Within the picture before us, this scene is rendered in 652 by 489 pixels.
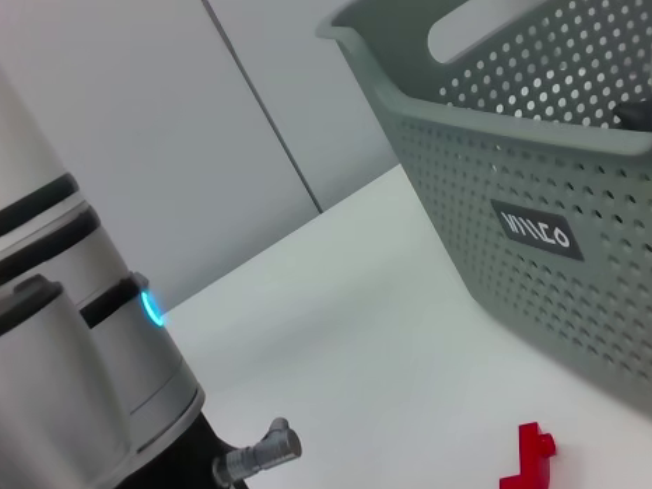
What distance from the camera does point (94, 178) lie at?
0.734 m

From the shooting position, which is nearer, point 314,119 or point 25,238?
point 25,238

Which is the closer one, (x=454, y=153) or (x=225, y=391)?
(x=454, y=153)

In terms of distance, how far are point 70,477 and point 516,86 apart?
1.294 ft

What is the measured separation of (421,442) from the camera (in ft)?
1.459

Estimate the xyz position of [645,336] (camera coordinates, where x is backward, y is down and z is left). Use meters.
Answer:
(-0.331, 0.036, -0.123)

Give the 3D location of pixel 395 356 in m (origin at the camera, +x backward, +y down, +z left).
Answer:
(-0.521, 0.069, -0.043)

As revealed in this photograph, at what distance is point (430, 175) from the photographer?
1.436ft

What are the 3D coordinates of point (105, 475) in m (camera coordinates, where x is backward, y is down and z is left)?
(-0.229, 0.062, 0.059)

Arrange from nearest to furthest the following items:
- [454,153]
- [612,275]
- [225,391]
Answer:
[612,275], [454,153], [225,391]

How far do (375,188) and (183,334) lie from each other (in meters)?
0.214

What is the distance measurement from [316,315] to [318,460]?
15.6 cm

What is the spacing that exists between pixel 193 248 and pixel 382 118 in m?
0.370

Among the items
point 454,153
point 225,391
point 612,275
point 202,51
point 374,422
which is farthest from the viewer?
point 202,51

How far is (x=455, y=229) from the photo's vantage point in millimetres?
452

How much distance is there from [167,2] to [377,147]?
23.3cm

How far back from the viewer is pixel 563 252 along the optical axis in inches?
13.64

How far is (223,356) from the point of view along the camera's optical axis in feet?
2.072

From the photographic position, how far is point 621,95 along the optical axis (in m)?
0.558

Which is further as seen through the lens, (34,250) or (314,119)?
(314,119)

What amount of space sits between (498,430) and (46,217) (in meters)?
0.258

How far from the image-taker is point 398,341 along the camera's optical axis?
0.535 m

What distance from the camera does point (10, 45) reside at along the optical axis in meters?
0.682
